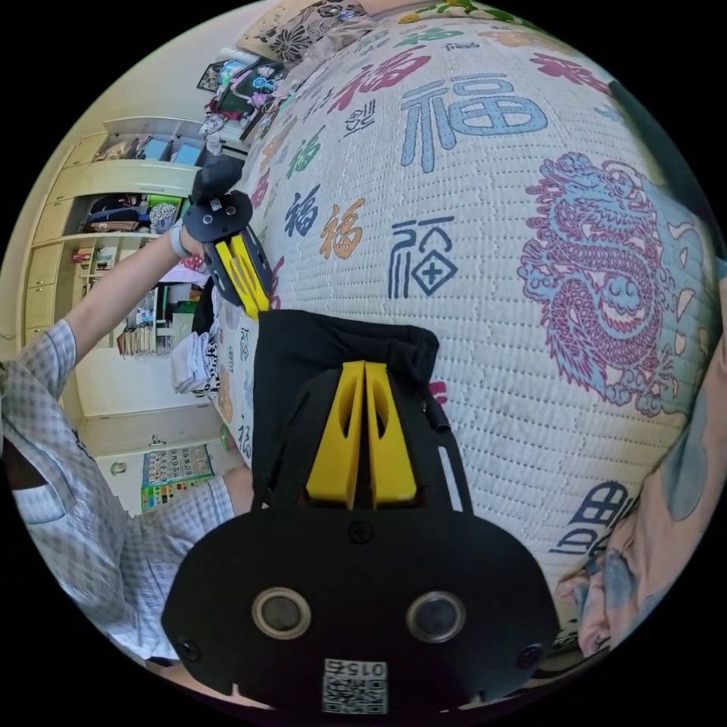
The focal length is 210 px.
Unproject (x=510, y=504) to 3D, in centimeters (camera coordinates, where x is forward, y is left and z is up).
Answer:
(9.5, -8.7, -8.1)

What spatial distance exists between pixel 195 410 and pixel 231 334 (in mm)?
2548

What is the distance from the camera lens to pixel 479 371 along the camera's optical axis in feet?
0.359

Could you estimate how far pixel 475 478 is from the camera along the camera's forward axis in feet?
0.365

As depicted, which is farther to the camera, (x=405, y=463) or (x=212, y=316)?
(x=212, y=316)

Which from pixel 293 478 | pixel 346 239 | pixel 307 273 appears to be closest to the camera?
pixel 293 478

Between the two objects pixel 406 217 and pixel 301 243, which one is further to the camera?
pixel 301 243

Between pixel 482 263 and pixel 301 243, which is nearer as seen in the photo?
pixel 482 263

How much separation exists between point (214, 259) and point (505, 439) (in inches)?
12.41

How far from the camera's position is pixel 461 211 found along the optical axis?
0.103 meters

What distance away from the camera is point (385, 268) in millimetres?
145

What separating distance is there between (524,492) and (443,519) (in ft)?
0.292

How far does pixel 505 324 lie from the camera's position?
9.7 centimetres

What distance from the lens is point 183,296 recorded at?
5.468 feet

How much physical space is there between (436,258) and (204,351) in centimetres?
71.1

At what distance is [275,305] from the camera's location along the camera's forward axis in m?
0.261

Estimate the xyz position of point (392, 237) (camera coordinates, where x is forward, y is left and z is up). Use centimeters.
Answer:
(13.9, -2.0, 9.7)

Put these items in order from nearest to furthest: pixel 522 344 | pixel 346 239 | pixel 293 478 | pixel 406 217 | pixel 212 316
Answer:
pixel 293 478 → pixel 522 344 → pixel 406 217 → pixel 346 239 → pixel 212 316

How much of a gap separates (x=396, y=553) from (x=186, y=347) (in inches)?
31.26

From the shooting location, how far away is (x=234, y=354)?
0.428 metres

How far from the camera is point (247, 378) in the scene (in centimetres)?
36.5

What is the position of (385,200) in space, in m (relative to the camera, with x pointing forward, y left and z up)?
(0.138, -0.016, 0.135)

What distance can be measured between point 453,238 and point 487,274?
0.032 meters
